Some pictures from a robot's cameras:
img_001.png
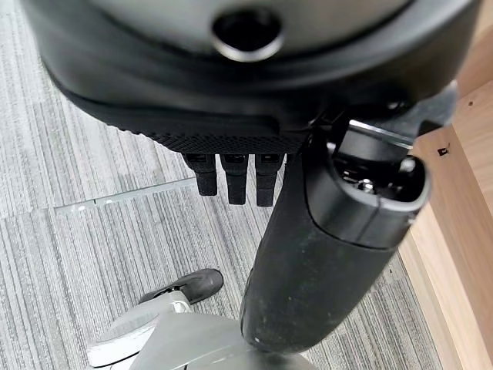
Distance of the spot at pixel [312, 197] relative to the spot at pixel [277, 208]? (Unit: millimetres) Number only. 18
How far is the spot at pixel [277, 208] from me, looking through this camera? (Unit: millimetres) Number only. 78
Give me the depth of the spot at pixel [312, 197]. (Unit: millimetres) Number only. 62
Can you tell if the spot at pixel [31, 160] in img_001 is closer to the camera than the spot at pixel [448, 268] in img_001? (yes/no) Yes
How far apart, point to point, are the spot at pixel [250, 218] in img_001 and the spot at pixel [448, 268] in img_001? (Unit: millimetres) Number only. 558
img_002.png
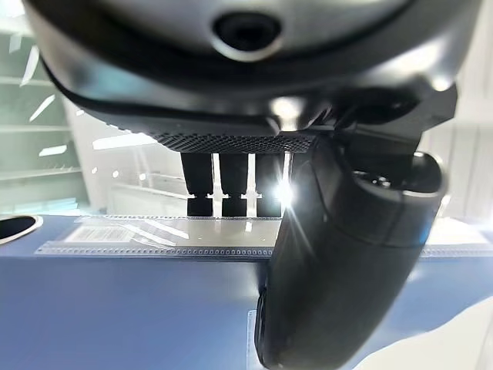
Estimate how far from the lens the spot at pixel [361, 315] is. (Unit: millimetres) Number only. 72
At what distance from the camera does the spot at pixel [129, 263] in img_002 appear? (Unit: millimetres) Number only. 102
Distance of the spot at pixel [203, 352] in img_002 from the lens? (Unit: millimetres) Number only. 121
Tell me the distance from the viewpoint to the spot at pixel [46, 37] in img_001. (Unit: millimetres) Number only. 43
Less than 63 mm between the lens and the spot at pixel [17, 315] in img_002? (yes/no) No
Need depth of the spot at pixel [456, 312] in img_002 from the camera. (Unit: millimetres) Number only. 119
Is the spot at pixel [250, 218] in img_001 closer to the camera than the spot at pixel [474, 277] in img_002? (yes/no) No
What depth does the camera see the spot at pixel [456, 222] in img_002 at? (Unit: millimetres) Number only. 126
